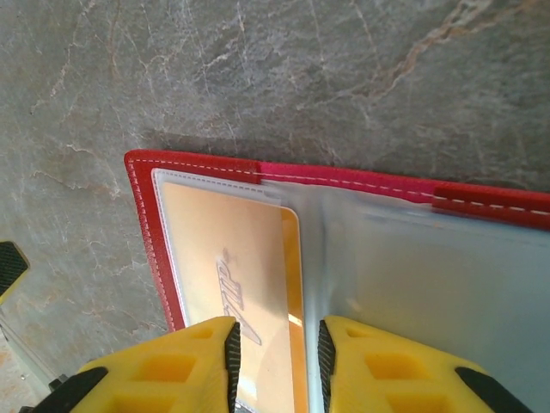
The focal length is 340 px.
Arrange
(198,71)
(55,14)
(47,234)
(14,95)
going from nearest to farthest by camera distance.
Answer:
(198,71)
(55,14)
(14,95)
(47,234)

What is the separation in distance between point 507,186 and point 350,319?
0.047 meters

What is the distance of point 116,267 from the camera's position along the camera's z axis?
0.586ft

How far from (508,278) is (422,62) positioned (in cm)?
4.3

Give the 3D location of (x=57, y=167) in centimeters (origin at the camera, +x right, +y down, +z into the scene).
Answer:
(-11.8, -1.9, 17.8)

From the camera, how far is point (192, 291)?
0.123 metres

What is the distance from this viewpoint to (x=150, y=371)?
6.9 centimetres

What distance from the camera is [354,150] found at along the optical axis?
76 mm

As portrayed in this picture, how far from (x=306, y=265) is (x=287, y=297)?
0.013 m

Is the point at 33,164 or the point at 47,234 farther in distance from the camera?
the point at 47,234

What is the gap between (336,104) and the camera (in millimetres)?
74

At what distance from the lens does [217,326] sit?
8.2 centimetres

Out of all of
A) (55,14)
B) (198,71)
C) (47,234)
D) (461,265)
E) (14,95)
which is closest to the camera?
(461,265)

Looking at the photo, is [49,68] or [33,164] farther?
[33,164]

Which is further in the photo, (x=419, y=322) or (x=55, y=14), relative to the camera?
(x=55, y=14)

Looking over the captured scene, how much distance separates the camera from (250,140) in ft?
0.304

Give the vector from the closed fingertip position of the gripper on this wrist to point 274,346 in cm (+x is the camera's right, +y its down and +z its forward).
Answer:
(-0.2, 0.9, 1.1)

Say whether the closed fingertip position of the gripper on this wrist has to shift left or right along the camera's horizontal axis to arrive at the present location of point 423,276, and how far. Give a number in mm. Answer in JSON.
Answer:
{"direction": "right", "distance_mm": 31}

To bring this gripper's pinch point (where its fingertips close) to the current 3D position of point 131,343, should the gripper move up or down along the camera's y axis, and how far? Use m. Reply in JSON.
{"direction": "down", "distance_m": 0.052}

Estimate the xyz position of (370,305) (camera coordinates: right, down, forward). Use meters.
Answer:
(0.022, 0.025, 0.081)

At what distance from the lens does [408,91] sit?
0.065 metres

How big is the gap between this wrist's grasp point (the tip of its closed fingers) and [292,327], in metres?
0.005

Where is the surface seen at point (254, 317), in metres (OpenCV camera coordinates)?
(-0.007, 0.036, 0.105)

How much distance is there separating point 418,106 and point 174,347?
0.231ft

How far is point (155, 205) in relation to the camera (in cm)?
11.9

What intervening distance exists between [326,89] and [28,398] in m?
0.756

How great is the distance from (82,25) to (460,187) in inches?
5.27
